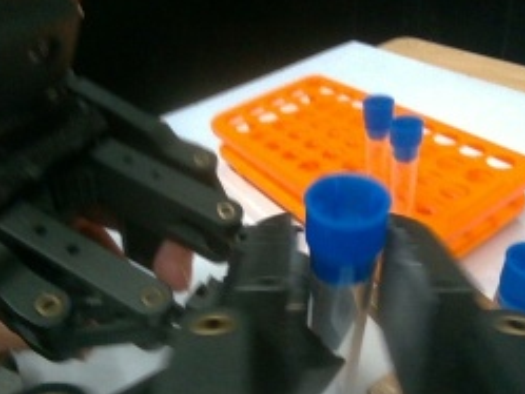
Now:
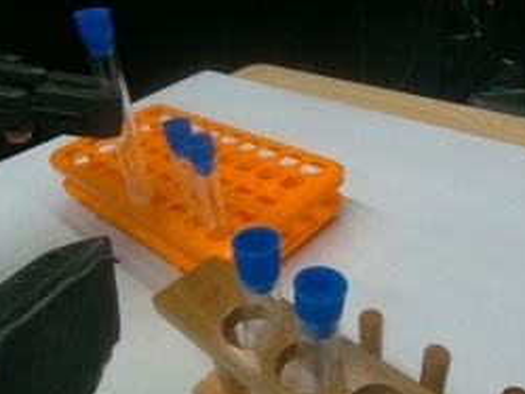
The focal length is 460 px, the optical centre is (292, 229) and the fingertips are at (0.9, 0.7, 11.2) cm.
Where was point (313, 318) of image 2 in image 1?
out of view
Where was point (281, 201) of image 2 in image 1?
[466, 196]
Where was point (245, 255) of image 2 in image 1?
[521, 275]
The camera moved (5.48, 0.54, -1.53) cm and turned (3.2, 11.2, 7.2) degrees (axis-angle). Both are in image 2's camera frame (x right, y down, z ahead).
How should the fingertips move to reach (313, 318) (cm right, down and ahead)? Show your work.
In image 1: out of view, so can't triangulate
Estimated depth ≈ 13.6 cm
Right of the camera = (x − centre x) × depth / focal length = (313 − 292) × 13.6 / 460 = 0.6 cm
Down from the camera = (y − centre y) × depth / focal length = (318 − 229) × 13.6 / 460 = 2.6 cm
Offset = (right, down, depth) − fingertips = (0.6, 2.6, 13.6) − (0.9, 0.7, 11.2) = (-0.3, 1.9, 2.4) cm
Between the fingers? no
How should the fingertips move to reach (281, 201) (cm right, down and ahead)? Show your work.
In image 1: (466, 196)
Lens distortion: small
Without the rotation = (466, 196) rotated by (-3.2, -11.2, -7.2) degrees = (365, 208)
Parallax in x = 365 − 281 = 84 px
Pixels from centre = 365 − 292 = 73 px
Depth = (focal length × move right − pixels from centre × move ahead) / parallax = (460 × 5.48 − 73 × (-1.53)) / 84 = (2520.8 − (-111.69)) / 84 = 2632.49 / 84 = 31.3 cm
Right of the camera = (x − centre x) × depth / focal length = (281 − 292) × 31.3 / 460 = -0.7 cm
Down from the camera = (y − centre y) × depth / focal length = (201 − 229) × 31.3 / 460 = -1.9 cm
Offset = (right, down, depth) − fingertips = (-0.7, -1.9, 31.3) − (0.9, 0.7, 11.2) = (-1.6, -2.6, 20.1) cm
Between the fingers? no
